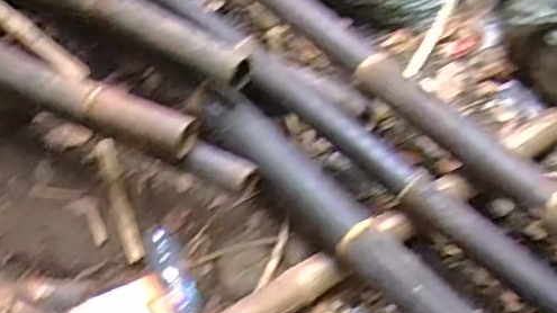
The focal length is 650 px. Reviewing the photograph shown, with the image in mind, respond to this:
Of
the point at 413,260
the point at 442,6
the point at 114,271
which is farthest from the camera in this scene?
the point at 442,6

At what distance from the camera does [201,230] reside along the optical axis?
1.39 metres

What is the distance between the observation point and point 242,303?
1.26m

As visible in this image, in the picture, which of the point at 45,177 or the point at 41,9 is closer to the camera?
the point at 45,177

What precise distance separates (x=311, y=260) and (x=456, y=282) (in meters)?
0.32

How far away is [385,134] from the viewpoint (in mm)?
1505

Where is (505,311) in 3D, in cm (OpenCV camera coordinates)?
(46.0, 31.3, 131.1)

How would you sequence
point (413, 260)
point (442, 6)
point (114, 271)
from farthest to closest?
1. point (442, 6)
2. point (114, 271)
3. point (413, 260)

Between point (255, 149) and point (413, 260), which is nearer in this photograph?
point (413, 260)

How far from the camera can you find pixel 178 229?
1.38 metres

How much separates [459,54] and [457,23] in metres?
0.08

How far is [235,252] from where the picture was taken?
53.80 inches

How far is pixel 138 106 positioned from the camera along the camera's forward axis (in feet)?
4.13

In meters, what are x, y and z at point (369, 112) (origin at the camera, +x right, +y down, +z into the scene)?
(0.211, -0.103, 1.506)

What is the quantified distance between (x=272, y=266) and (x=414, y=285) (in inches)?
11.72

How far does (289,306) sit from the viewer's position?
4.209ft

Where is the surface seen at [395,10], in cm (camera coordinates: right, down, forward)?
(28.8, -35.9, 160.4)

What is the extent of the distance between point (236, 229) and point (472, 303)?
51.8 cm

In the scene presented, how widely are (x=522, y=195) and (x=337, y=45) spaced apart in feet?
1.78

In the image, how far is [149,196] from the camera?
55.57 inches

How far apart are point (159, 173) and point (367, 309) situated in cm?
53.5

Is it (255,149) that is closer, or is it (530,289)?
(530,289)

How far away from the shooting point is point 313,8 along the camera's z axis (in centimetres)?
162.4
